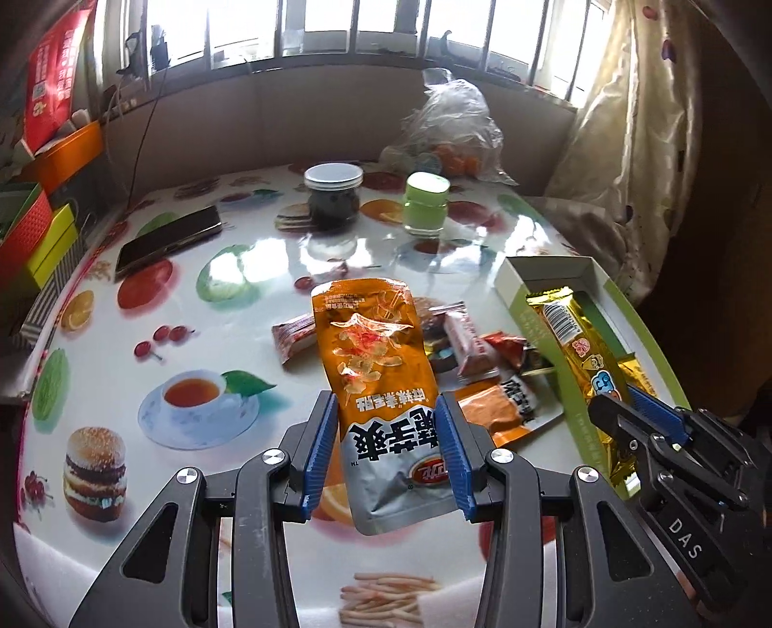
Taking depth into account, the white lid located at (328, 177) and the green-lidded jar located at (424, 212) are 0.12 m apart.
To grasp the green-lidded jar located at (424, 212), the gripper must open about 0.05 m.
Of the white lid located at (328, 177) and the orange pouch located at (368, 325), the one sitting further away is the white lid.
The estimated depth of the phone located at (145, 249) from the camera is 0.29 m.
In this image, the depth of the green-lidded jar located at (424, 212) is roughly 0.32 m.
The distance of the orange pouch located at (368, 325) from the phone located at (145, 249) is about 0.35 m.
